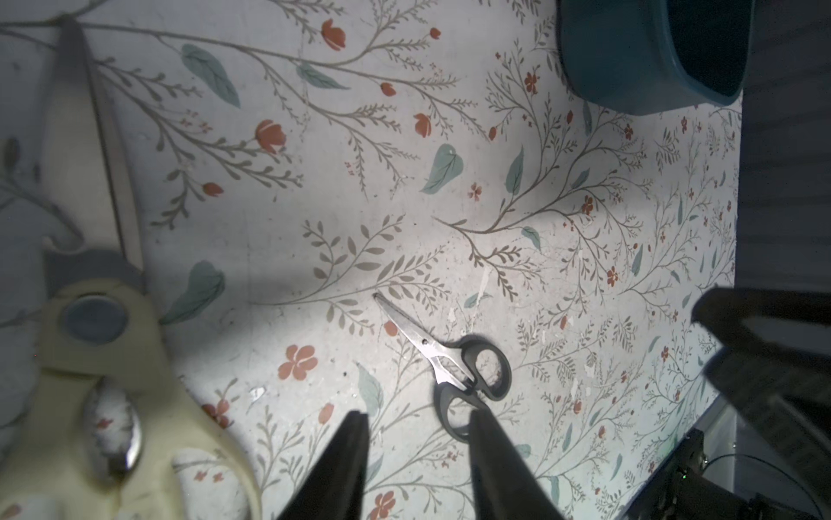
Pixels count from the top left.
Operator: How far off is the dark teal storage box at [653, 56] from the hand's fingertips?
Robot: about 220mm
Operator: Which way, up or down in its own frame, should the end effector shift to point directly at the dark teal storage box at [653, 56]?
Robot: up
